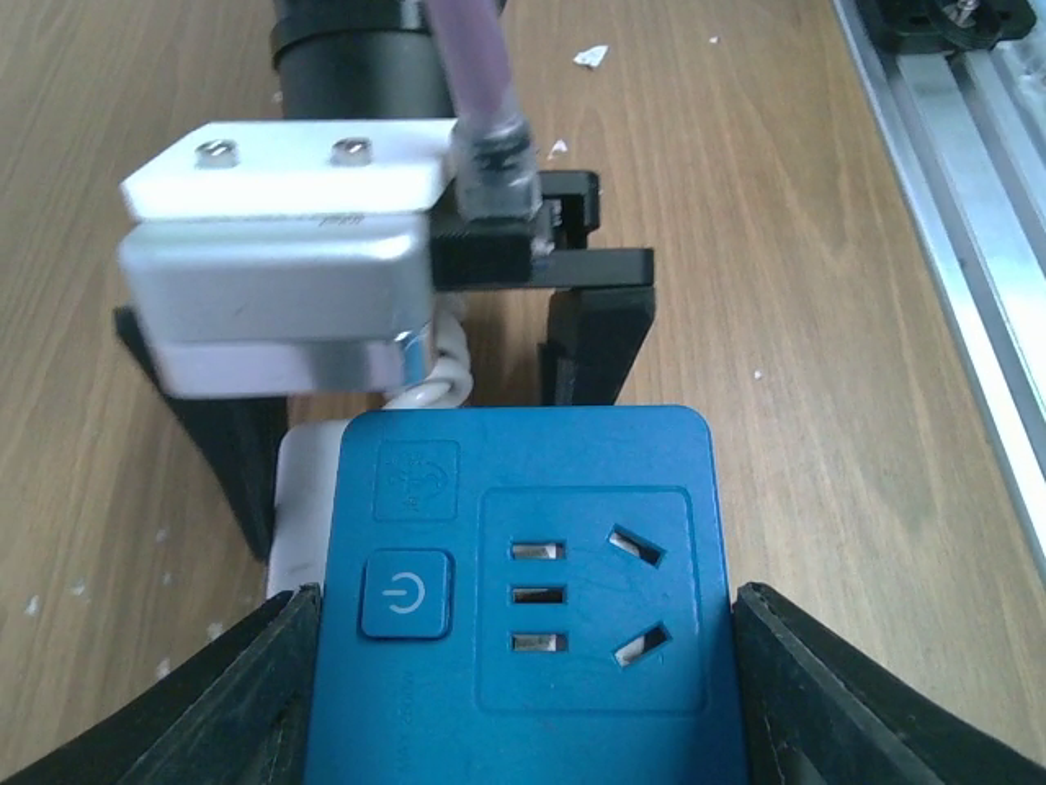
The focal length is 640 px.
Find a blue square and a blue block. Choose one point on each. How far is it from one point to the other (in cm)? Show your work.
Blue square: at (409, 581), depth ≈ 9.1 cm
Blue block: at (561, 653), depth ≈ 8.7 cm
Offset across the image ≈ 2.3 cm
Depth offset = 9.1 - 8.7 = 0.4 cm
Straight-line distance = sqrt(offset across the image^2 + depth offset^2) = sqrt(2.3^2 + 0.4^2) = 2.3 cm
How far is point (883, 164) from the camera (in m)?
0.270
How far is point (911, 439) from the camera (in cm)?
21.7
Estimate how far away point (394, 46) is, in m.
0.147
